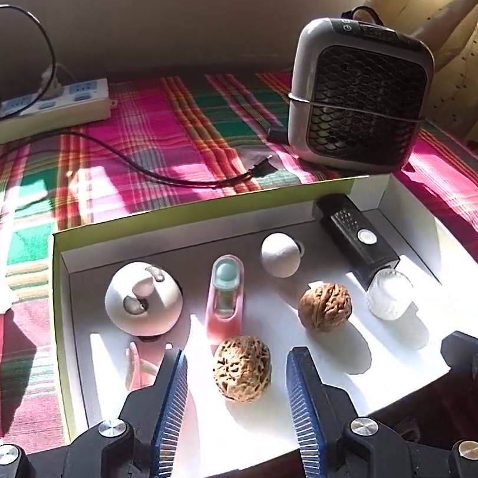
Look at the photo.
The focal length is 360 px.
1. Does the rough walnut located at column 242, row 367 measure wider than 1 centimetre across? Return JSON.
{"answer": true}
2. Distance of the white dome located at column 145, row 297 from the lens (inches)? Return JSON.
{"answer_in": 7.2}
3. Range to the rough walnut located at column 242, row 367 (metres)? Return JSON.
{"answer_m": 0.151}
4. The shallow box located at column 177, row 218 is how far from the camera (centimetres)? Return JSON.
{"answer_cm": 21.3}
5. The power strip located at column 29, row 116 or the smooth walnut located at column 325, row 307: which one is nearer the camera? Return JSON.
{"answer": "smooth walnut"}
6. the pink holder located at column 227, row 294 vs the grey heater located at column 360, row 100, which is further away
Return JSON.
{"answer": "grey heater"}
